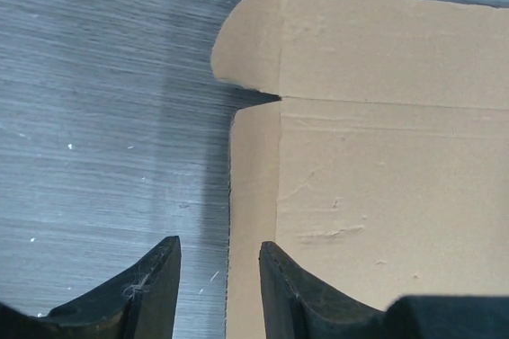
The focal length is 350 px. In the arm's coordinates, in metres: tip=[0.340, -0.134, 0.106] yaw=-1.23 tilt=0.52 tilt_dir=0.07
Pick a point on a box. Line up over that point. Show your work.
Box: at (374, 172)
Spot straight below the gripper: (196, 173)
Gap right in the image: about 0.119 m
Gap up in the image: about 0.003 m
Image right, in the arm's axes = (cos(yaw), sin(yaw)) = (cos(-1.23), sin(-1.23)) = (0.334, -0.942)
Image up, in the arm's axes = (-sin(yaw), cos(yaw)) = (0.942, 0.334)
Move = gap right * image right + gap up * image up = 0.119 * (0.334, -0.942) + 0.003 * (0.942, 0.334) = (0.043, -0.111) m
Target = tip + move = (0.340, -0.134) + (0.043, -0.111) = (0.383, -0.245) m
Distance to move = sqrt(0.043^2 + (-0.111)^2) = 0.119 m
Lined up before the move (within 0.02 m)? 0.119 >= 0.02, so no
